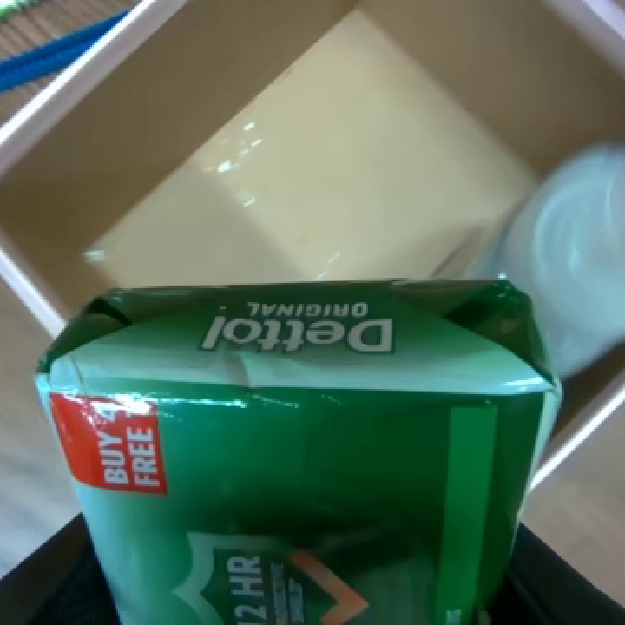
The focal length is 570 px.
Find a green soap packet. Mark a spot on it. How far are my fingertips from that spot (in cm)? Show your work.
Where the fingertips would meet: pixel (292, 517), depth ≈ 9.5 cm
Green soap packet: pixel (304, 424), depth ≈ 5.4 cm
Forward = object depth − fingertip depth = 5.4 − 9.5 = -4.1 cm
Right of the fingertips ≈ 0.1 cm
Down from the fingertips ≈ -2.4 cm
Straight-line distance = √(forward² + right² + down²) = √((-4.1)² + 0.1² + (-2.4)²) = 4.8 cm
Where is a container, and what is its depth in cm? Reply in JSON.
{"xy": [547, 77], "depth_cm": 21.1}
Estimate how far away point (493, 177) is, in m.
0.268
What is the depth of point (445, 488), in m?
0.056
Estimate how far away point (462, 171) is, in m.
0.270
